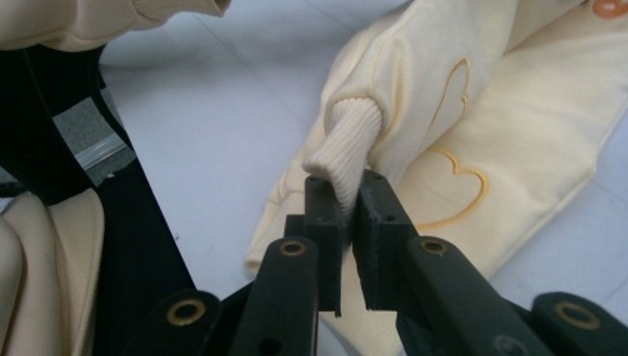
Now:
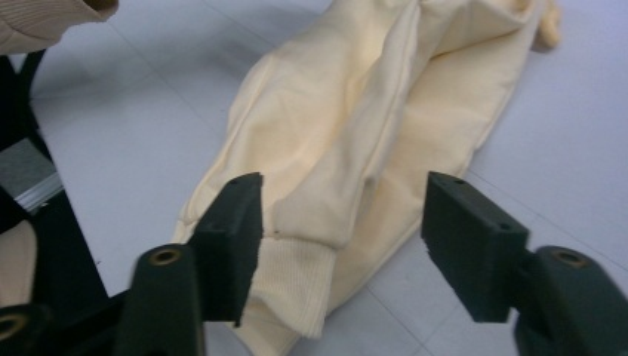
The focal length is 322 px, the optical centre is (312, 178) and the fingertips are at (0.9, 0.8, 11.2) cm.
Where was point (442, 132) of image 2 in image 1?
[560, 132]
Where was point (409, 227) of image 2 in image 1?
[527, 232]
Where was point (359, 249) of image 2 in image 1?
[471, 251]
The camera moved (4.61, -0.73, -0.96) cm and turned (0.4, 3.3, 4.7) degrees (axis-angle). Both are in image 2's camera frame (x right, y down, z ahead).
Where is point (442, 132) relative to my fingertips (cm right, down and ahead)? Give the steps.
Same point in image 1: (560, 132)
Lens distortion: small
Without the rotation = (560, 132) rotated by (-0.4, -3.3, -4.7) degrees = (527, 118)
Parallax in x = 527 - 442 = 85 px
Pixels from centre = 527 - 312 = 215 px
Depth = (focal length · move right - pixels from centre · move ahead) / parallax = (322 · 4.61 - 215 · (-0.96)) / 85 = (1484.42 - (-206.4)) / 85 = 1690.82 / 85 = 19.9 cm
Right of the camera = (x - centre x) · depth / focal length = (442 - 312) · 19.9 / 322 = 8.0 cm
Down from the camera = (y - centre y) · depth / focal length = (132 - 178) · 19.9 / 322 = -2.8 cm
Offset = (right, down, depth) - fingertips = (8.0, -2.8, 19.9) - (0.9, 0.8, 11.2) = (7.1, -3.6, 8.7) cm
Would closing now pinch that exact spot? no
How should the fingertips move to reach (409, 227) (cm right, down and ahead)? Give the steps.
Same point in image 1: (527, 232)
Lens distortion: small
Without the rotation = (527, 232) rotated by (-0.4, -3.3, -4.7) degrees = (505, 216)
Parallax in x = 505 - 409 = 96 px
Pixels from centre = 505 - 312 = 193 px
Depth = (focal length · move right - pixels from centre · move ahead) / parallax = (322 · 4.61 - 193 · (-0.96)) / 96 = (1484.42 - (-185.28)) / 96 = 1669.7 / 96 = 17.4 cm
Right of the camera = (x - centre x) · depth / focal length = (409 - 312) · 17.4 / 322 = 5.2 cm
Down from the camera = (y - centre y) · depth / focal length = (227 - 178) · 17.4 / 322 = 2.6 cm
Offset = (right, down, depth) - fingertips = (5.2, 2.6, 17.4) - (0.9, 0.8, 11.2) = (4.3, 1.8, 6.2) cm
Would closing now pinch that exact spot? no
